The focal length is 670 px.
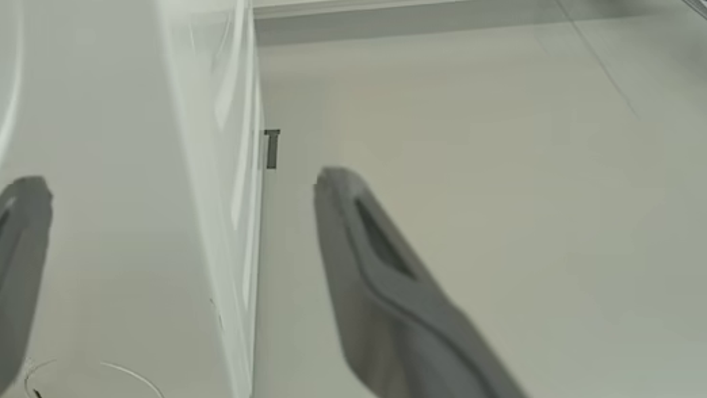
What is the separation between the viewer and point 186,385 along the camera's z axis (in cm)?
47.4

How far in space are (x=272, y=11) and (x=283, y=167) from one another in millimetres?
301

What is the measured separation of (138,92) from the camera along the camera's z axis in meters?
0.30

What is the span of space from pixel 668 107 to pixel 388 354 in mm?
910

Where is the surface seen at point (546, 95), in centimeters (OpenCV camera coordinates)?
(24.0, -13.6, 92.9)

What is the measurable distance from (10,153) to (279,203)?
45.8 centimetres

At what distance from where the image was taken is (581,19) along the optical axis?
3.511 ft

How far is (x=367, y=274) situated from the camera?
0.295 feet

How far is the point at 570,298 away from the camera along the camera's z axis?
0.68 meters

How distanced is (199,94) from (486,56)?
730mm

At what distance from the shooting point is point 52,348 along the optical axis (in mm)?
442

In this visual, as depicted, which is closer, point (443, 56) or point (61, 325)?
point (61, 325)

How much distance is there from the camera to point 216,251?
1.309ft

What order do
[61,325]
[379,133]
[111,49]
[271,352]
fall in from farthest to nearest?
[379,133] > [271,352] > [61,325] > [111,49]

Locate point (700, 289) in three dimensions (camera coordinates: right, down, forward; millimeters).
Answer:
(300, 75, 697)

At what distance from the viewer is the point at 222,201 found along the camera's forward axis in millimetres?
406

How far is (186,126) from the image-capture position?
321 millimetres

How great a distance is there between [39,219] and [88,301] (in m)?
0.34

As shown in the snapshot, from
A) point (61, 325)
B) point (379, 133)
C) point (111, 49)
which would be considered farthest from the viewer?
point (379, 133)

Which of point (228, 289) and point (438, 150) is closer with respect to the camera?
point (228, 289)

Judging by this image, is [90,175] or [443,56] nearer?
[90,175]

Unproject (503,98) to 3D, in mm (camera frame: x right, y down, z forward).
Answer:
(188, -133, 926)
